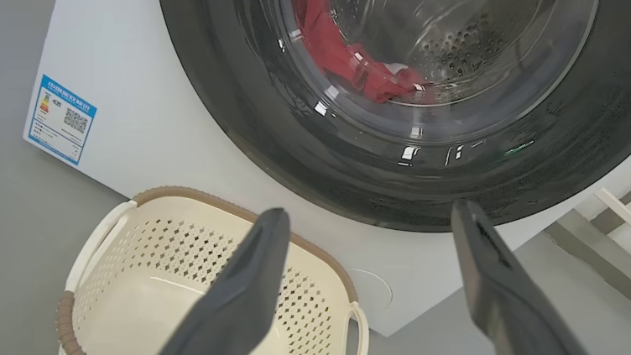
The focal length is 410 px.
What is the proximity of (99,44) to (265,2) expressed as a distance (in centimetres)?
17.9

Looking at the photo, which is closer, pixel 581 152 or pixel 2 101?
pixel 581 152

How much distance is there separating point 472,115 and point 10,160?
541mm

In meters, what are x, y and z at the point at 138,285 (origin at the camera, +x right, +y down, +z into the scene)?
(-0.202, 0.124, 0.520)

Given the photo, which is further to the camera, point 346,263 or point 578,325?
point 578,325

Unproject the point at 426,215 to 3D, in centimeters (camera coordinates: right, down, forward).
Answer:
(11.7, 4.1, 42.4)

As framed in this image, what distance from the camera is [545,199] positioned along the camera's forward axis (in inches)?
15.25

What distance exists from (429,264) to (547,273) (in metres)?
0.797

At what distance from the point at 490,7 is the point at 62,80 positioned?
0.456 metres

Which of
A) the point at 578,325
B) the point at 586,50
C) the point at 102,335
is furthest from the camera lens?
the point at 578,325

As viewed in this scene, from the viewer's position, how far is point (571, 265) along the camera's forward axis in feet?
4.015

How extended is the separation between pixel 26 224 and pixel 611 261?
5.128 feet

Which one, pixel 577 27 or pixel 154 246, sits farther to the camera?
pixel 154 246

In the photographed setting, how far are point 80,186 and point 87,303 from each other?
17.3 centimetres

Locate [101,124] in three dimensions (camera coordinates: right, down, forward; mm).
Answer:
(-239, -61, 496)

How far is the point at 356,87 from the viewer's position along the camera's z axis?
1.502 feet

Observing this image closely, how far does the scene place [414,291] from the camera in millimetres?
567

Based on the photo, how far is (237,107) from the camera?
1.336 ft

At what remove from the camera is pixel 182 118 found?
46.8 cm

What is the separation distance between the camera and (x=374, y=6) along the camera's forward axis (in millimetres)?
414

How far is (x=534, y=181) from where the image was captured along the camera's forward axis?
1.252 feet

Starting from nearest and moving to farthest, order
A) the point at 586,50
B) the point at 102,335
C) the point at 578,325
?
the point at 586,50, the point at 102,335, the point at 578,325

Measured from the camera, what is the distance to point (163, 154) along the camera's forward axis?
506 millimetres
